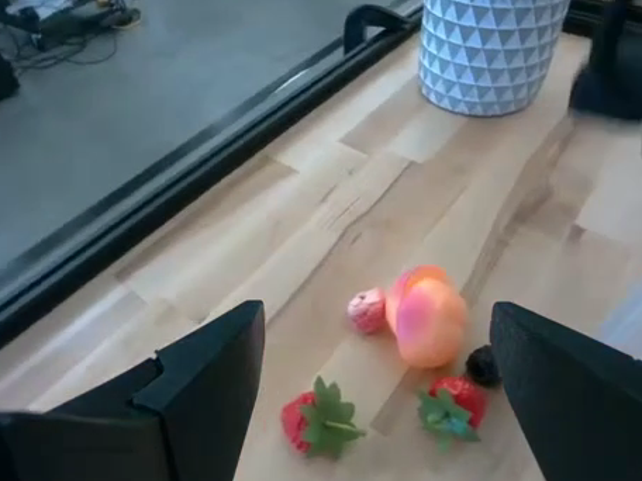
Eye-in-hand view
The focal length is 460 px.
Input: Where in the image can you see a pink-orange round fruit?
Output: column 425, row 314
